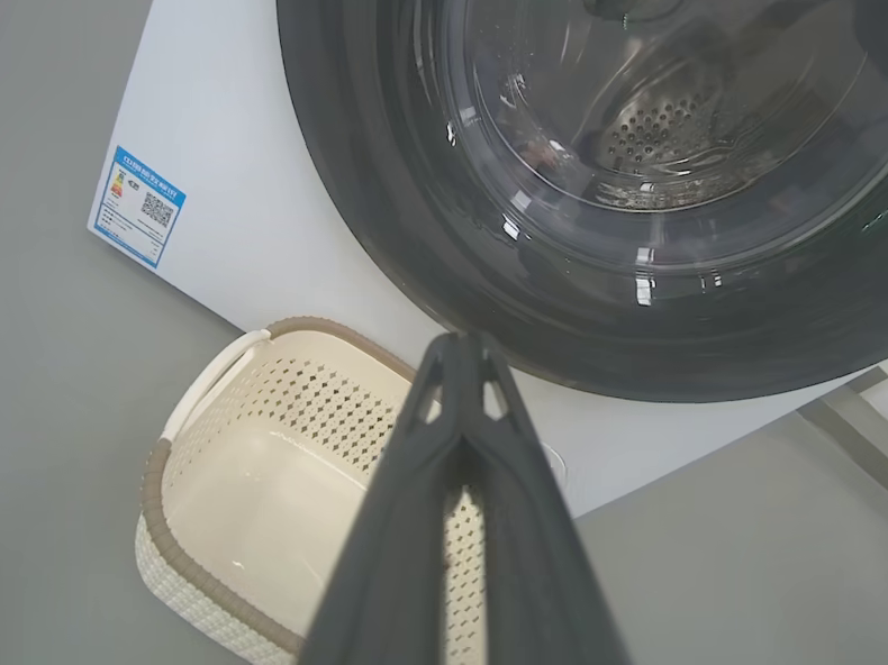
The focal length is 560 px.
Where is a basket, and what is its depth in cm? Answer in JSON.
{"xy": [281, 421], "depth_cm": 52.8}
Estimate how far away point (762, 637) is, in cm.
82.6
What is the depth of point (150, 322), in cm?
53.9
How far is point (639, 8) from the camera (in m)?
0.36
